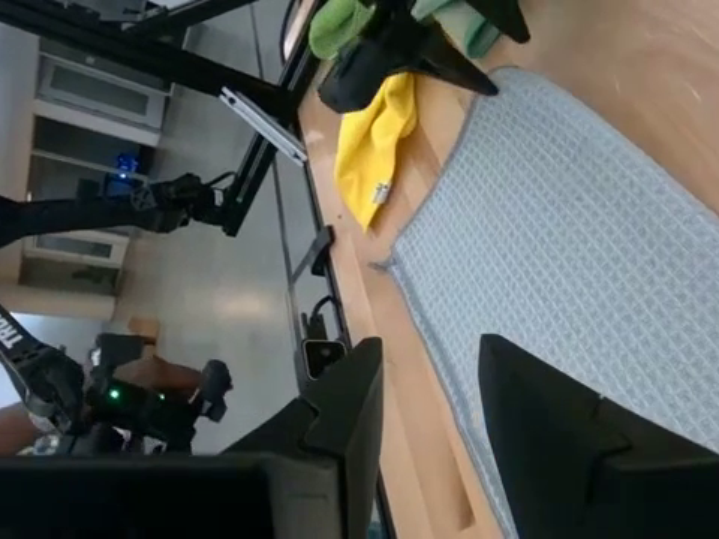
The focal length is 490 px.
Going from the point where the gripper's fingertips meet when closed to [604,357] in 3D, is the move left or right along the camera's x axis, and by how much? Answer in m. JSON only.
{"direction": "right", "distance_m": 0.115}

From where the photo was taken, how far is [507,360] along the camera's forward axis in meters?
0.09

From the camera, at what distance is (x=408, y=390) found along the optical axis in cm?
39.4

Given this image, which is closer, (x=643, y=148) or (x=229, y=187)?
(x=643, y=148)

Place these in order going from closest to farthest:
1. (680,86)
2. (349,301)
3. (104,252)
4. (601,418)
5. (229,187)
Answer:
1. (601,418)
2. (680,86)
3. (349,301)
4. (229,187)
5. (104,252)

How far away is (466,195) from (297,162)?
36.3cm

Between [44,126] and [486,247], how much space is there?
6.31 meters

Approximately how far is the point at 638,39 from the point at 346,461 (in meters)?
0.30

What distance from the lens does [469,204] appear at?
0.37 meters

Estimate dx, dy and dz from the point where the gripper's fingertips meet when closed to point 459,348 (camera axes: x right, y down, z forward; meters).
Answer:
(0.057, 0.038, 0.242)

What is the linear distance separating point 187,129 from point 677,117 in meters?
5.60

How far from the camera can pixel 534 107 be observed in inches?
12.76

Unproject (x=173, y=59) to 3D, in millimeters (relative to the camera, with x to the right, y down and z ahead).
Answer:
(-242, -273, 640)

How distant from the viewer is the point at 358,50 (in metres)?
0.28

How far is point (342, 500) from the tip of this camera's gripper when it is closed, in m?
0.05

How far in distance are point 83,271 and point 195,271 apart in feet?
7.73

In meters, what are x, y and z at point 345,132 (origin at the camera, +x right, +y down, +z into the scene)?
(-0.014, -0.143, 0.509)

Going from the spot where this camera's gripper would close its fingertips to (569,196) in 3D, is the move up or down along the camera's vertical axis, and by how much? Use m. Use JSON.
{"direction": "up", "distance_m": 0.063}

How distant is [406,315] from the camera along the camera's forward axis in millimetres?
413

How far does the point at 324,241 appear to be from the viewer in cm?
55.7

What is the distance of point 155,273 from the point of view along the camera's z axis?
5.58m

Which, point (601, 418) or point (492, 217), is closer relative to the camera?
point (601, 418)

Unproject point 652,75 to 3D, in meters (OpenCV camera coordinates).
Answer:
(0.158, -0.105, 0.253)

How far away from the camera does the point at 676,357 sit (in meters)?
0.22

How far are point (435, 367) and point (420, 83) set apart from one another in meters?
0.26

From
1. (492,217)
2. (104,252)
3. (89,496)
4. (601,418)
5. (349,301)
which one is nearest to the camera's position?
(89,496)

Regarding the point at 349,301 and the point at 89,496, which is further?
the point at 349,301
